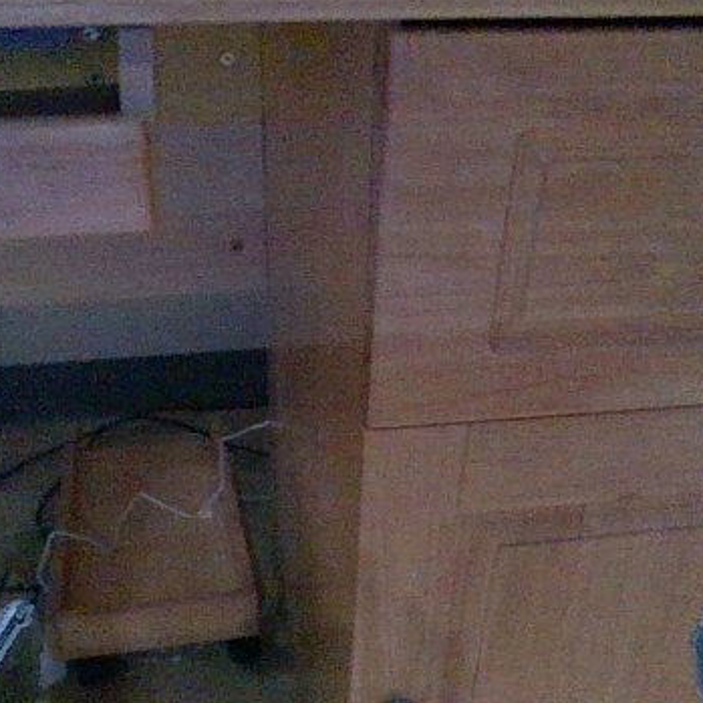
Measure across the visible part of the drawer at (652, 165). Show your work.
True span: about 19.9 cm
Edge pixels: (650, 27), (656, 406)
Span in pixels = sqrt((656 - 650)^2 + (406 - 27)^2) = 379 px
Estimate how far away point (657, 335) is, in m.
0.430
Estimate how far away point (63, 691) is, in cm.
93.8
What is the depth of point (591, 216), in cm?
38.7
